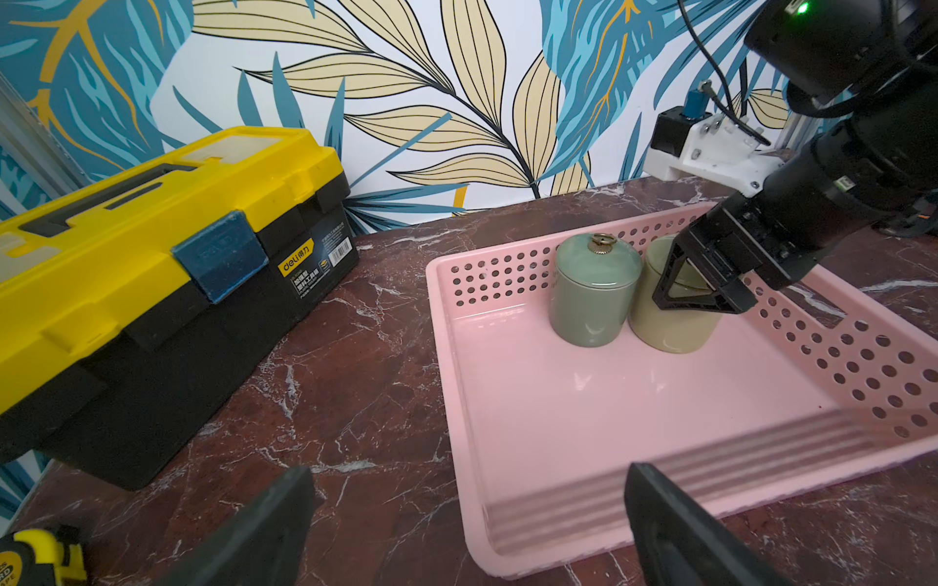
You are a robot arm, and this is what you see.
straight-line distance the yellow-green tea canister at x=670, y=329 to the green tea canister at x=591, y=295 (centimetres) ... 8.9
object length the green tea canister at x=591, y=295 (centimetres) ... 11.0
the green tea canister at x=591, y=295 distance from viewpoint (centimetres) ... 30.0
